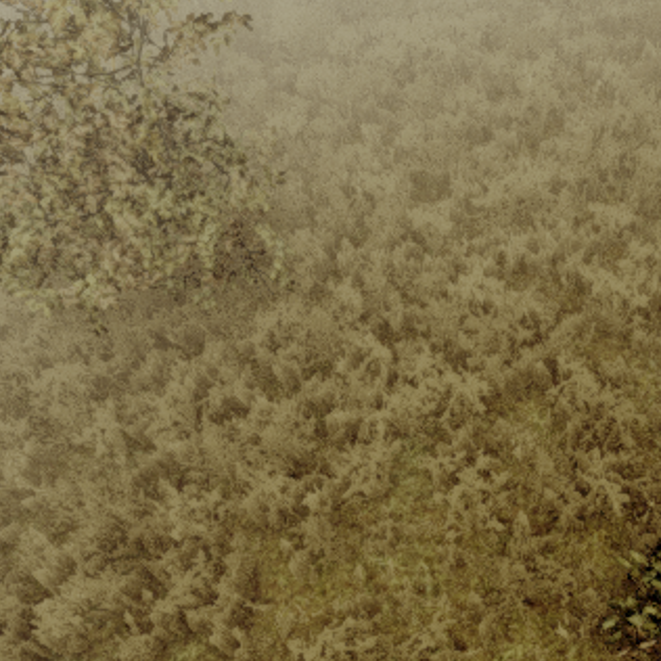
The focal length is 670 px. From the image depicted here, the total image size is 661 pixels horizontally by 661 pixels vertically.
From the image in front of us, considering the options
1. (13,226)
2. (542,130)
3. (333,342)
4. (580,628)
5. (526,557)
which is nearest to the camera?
(580,628)

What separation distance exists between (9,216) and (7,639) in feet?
10.9

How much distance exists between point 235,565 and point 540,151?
5.35m

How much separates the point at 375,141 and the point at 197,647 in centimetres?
626

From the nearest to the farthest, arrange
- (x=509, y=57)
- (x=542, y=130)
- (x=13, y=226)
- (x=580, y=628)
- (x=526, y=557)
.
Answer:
(x=580, y=628) < (x=526, y=557) < (x=13, y=226) < (x=542, y=130) < (x=509, y=57)

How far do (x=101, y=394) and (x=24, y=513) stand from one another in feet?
4.28

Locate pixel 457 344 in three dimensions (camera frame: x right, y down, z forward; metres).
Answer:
(1.21, 0.14, 6.15)

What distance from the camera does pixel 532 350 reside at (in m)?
6.14

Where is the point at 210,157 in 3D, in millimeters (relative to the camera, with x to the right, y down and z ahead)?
(-1024, -1524, 6537)

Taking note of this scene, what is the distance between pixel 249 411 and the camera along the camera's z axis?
19.8ft

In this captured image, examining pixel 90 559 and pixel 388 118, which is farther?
pixel 388 118

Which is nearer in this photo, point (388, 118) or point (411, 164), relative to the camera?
point (411, 164)

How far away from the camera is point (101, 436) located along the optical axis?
6426 mm

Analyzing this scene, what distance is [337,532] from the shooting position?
5.47 metres

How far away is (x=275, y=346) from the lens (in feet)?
23.2

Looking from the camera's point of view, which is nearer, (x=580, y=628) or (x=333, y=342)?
(x=580, y=628)

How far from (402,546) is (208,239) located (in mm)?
3058

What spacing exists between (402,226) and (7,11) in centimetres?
1018

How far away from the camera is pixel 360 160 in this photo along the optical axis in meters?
8.09

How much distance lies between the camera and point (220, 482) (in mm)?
6138

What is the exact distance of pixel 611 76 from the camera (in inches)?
318

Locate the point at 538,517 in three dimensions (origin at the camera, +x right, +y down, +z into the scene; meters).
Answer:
(1.68, 1.51, 5.05)

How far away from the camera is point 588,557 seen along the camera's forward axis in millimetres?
4724
